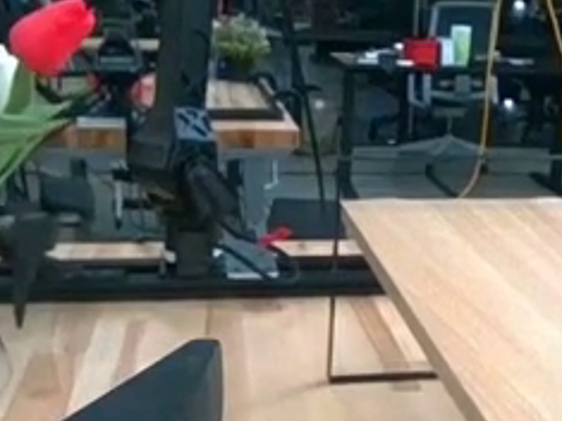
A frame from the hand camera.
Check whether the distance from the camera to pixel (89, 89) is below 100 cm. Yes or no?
No.
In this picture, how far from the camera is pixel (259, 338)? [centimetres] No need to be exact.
68 cm from the camera.
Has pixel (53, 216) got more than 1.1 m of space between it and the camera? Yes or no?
No.
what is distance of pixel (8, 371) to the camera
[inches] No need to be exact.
24 in from the camera.
